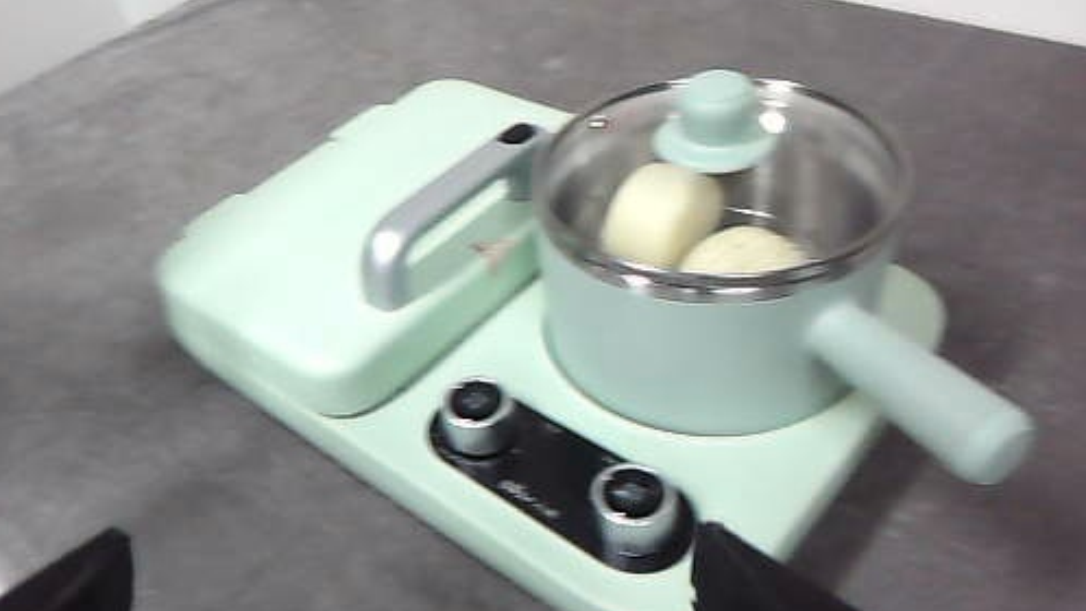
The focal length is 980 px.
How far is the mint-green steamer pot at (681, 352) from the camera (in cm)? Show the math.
Physical span ≈ 15.2 cm
Edge pixels: (698, 433), (756, 82)
Apparent span = √((756 - 698)² + (433 - 82)²) = 356 px
Distance = focal length × physical span / apparent span = 980 × 15.2 / 356 = 41.8 cm
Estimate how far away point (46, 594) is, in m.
0.102
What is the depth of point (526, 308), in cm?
52.2
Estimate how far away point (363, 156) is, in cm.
60.1
